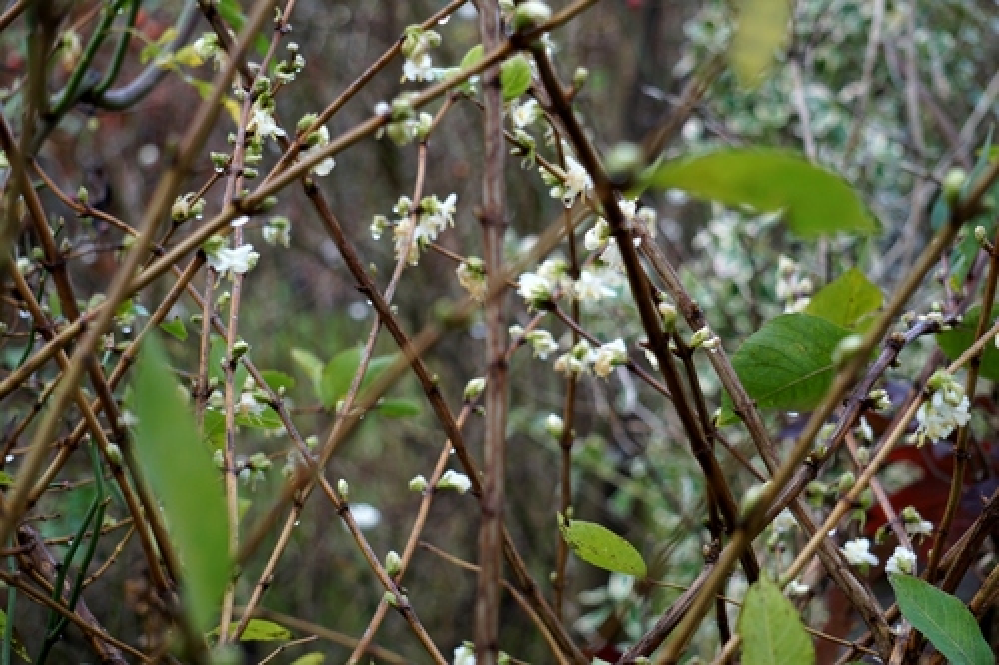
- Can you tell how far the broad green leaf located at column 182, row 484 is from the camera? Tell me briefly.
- Looks like 0.339 m.
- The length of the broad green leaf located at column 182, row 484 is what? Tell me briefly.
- Estimated 0.060 m.
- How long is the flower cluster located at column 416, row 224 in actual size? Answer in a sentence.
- It measures roughly 0.028 m.
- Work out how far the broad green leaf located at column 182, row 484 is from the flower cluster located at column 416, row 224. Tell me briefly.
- About 0.212 m.
